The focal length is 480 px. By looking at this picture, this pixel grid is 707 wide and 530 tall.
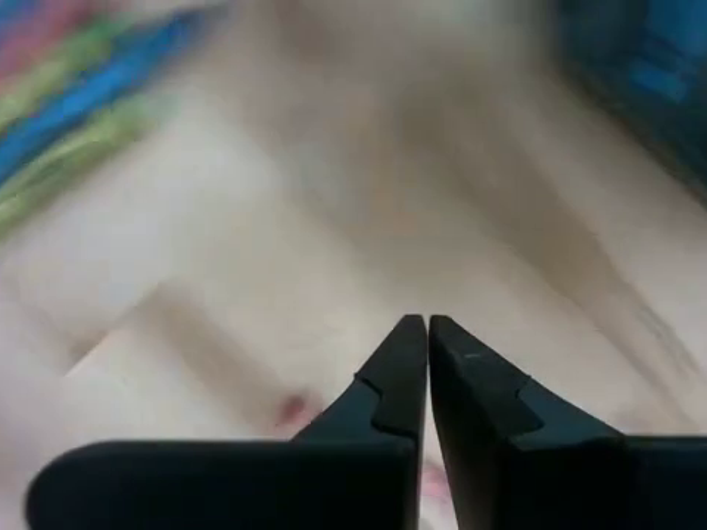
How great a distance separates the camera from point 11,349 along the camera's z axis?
6.10 inches

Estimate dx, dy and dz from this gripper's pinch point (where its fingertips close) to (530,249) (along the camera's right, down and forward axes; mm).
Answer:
(33, -22, 28)

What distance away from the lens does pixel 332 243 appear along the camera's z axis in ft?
0.459

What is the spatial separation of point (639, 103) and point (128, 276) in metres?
0.150

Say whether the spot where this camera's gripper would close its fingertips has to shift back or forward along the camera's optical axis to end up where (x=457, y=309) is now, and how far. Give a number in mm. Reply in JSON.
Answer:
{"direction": "forward", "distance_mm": 34}

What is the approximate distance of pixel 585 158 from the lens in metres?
0.129

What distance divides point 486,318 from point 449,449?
2.41 inches

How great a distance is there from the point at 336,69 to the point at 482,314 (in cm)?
8.1

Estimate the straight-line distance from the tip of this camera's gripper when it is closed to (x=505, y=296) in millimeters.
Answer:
42

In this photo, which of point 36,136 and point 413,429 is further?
point 36,136

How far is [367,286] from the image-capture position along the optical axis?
0.142 meters

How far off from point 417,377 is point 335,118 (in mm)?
82

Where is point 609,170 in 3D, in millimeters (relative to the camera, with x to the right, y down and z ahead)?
(72, -27, 129)

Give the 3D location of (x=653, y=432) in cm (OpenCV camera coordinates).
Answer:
(9.7, 5.4, 14.7)

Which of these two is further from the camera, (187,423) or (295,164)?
(187,423)

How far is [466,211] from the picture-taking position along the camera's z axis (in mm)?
135

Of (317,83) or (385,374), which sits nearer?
(385,374)

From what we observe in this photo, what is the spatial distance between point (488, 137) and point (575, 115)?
2.4 centimetres

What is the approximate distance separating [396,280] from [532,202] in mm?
45

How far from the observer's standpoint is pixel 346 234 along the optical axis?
139 millimetres

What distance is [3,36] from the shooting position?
0.421ft

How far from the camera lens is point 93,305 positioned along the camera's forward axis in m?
0.150

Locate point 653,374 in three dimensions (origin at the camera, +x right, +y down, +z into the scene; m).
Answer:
(0.094, 0.034, 0.142)

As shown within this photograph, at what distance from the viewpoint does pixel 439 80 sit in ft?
0.418

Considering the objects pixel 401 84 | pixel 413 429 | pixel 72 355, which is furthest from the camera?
pixel 72 355

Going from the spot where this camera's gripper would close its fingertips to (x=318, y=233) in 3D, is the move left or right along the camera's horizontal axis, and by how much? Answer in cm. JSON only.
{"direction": "left", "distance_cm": 2.9}

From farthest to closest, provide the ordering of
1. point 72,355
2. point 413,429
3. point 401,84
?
1. point 72,355
2. point 401,84
3. point 413,429
